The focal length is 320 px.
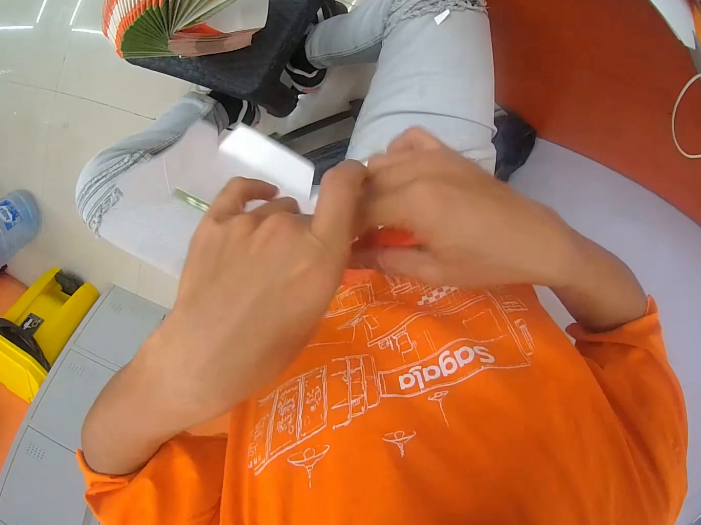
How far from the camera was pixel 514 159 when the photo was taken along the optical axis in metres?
0.94

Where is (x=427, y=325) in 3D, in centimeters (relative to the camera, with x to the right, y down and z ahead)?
(6.3, 5.0, 24.5)

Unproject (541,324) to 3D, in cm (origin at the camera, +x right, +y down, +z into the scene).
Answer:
(15.2, 4.6, 21.2)

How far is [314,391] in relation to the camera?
228mm

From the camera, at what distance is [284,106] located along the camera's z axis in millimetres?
780

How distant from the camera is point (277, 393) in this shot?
0.24 m

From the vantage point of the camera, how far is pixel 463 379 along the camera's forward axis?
19.4 cm

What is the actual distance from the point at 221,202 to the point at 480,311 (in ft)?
0.68

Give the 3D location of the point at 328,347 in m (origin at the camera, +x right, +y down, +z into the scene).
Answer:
(-0.019, 0.077, 0.275)

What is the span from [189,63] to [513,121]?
3.207 ft

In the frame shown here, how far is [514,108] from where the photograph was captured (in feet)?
2.83

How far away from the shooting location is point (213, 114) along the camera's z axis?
1.732 feet

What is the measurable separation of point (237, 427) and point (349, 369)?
4.47 inches

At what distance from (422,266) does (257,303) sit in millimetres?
101

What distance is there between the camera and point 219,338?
131 millimetres

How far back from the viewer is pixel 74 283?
3.241 ft
